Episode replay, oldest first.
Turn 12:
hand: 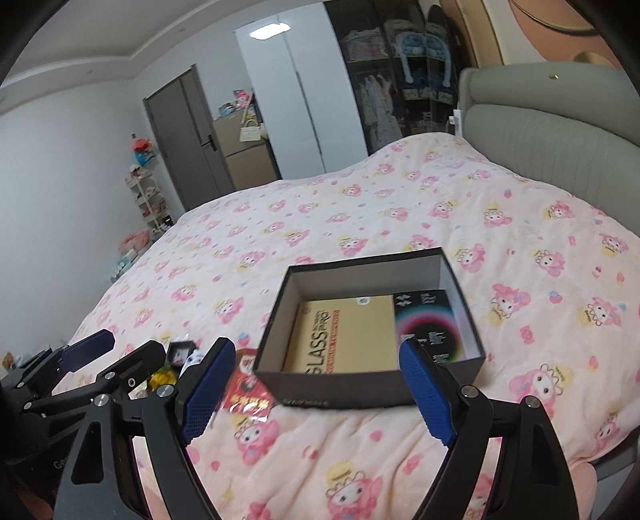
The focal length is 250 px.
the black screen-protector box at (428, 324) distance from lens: 36.6 centimetres
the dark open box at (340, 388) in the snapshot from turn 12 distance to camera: 29.0 centimetres
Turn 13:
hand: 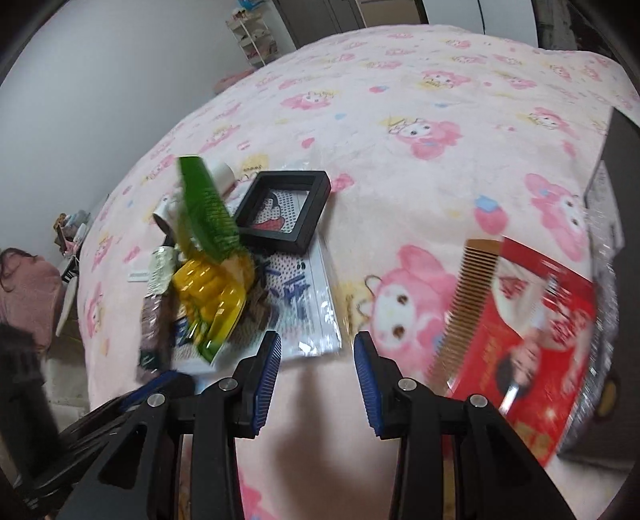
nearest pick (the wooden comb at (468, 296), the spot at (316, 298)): The wooden comb at (468, 296)
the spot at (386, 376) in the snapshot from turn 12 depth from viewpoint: 25.9 centimetres
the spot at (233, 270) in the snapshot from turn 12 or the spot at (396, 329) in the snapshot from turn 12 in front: The spot at (396, 329) in the snapshot from turn 12
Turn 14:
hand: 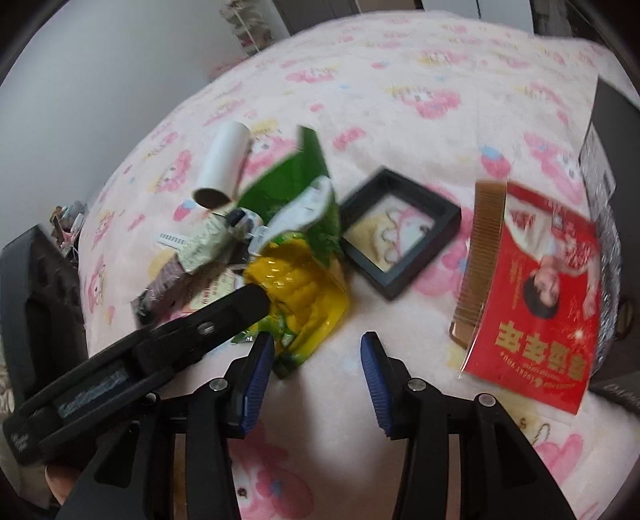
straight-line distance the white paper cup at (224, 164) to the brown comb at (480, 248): 23.0 centimetres
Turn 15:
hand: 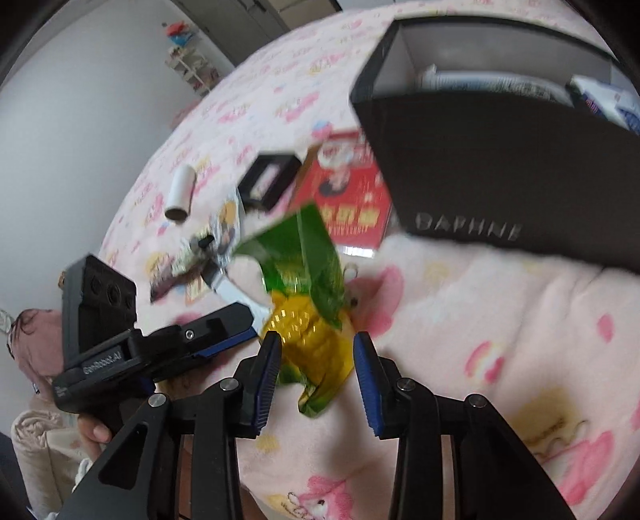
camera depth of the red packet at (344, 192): 19.8 centimetres
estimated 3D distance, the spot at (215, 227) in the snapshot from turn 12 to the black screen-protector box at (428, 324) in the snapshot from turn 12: 99.5 centimetres
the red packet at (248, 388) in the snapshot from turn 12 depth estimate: 38.9 centimetres
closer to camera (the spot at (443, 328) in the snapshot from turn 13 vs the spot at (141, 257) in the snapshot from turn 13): The spot at (443, 328) in the snapshot from turn 13
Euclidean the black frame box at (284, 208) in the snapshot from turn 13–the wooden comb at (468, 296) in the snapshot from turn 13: 15.1 centimetres
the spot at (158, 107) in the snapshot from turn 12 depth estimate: 200.5 centimetres
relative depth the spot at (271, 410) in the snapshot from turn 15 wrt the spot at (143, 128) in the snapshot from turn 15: -134.8 centimetres
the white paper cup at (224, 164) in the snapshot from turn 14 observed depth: 21.6 centimetres
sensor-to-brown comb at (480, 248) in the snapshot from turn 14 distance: 12.2 centimetres
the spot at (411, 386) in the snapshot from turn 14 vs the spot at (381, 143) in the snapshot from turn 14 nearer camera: The spot at (411, 386) in the snapshot from turn 14
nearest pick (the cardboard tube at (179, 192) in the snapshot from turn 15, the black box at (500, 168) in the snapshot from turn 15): The black box
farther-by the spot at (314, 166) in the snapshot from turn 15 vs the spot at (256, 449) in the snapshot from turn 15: 8.3 centimetres
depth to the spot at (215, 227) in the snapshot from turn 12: 106.0 centimetres
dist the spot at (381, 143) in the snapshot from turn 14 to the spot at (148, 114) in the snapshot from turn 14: 205.7 centimetres
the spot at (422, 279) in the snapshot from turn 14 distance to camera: 13.2 centimetres
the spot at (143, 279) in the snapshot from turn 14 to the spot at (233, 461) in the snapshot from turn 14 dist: 19.0 centimetres
